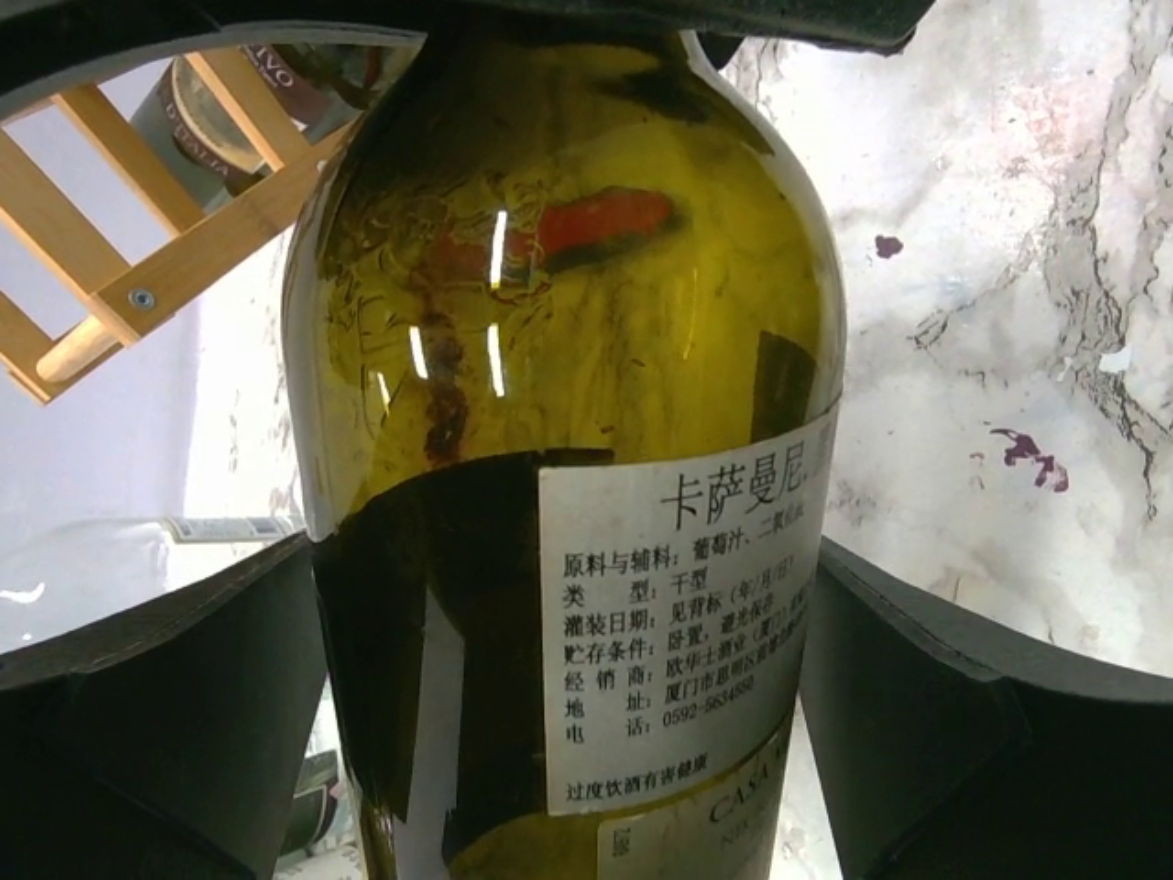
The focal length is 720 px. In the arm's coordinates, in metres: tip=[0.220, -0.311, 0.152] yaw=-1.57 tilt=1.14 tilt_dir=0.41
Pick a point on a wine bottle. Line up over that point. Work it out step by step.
Wine bottle: at (563, 329)
Going straight down, the gripper lands at: (826, 535)
Offset right in the image ~ 0.056 m (as if seen from straight overhead; perspective puts the point's pixel left of the landing spot)
Offset up in the image ~ 0.022 m
Image right, in the arm's axes = (cos(yaw), sin(yaw)) = (cos(-1.57), sin(-1.57)) = (0.001, -1.000)
Image up, in the arm's axes = (-sin(yaw), cos(yaw)) = (1.000, 0.001)
Move = offset right * image right + offset up * image up = 0.056 * (0.001, -1.000) + 0.022 * (1.000, 0.001) = (0.022, -0.056) m
Target = tip + move = (0.220, -0.311) + (0.022, -0.056) = (0.242, -0.367) m
Distance to move = sqrt(0.022**2 + (-0.056)**2) = 0.060 m
Lined up before the move (within 0.02 m)? 0.060 >= 0.02, so no
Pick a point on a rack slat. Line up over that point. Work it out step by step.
Rack slat: at (226, 72)
Going straight down, the gripper lands at: (826, 535)
Offset right in the image ~ -0.191 m
Offset up in the image ~ 0.190 m
Image right, in the arm's axes = (cos(yaw), sin(yaw)) = (cos(-1.57), sin(-1.57)) = (0.001, -1.000)
Image up, in the arm's axes = (-sin(yaw), cos(yaw)) = (1.000, 0.001)
Move = offset right * image right + offset up * image up = -0.191 * (0.001, -1.000) + 0.190 * (1.000, 0.001) = (0.190, 0.191) m
Target = tip + move = (0.220, -0.311) + (0.190, 0.191) = (0.410, -0.120) m
Distance to move = sqrt(0.190**2 + 0.191**2) = 0.269 m
Lined up before the move (within 0.02 m)? 0.269 >= 0.02, so no
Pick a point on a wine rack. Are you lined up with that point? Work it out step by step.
Wine rack: at (129, 297)
Going straight down, the gripper lands at: (826, 535)
Offset right in the image ~ -0.174 m
Offset up in the image ~ 0.082 m
Image right, in the arm's axes = (cos(yaw), sin(yaw)) = (cos(-1.57), sin(-1.57)) = (0.001, -1.000)
Image up, in the arm's axes = (-sin(yaw), cos(yaw)) = (1.000, 0.001)
Move = offset right * image right + offset up * image up = -0.174 * (0.001, -1.000) + 0.082 * (1.000, 0.001) = (0.082, 0.174) m
Target = tip + move = (0.220, -0.311) + (0.082, 0.174) = (0.302, -0.137) m
Distance to move = sqrt(0.082**2 + 0.174**2) = 0.192 m
Lined up (within 0.02 m)? 0.192 >= 0.02, so no
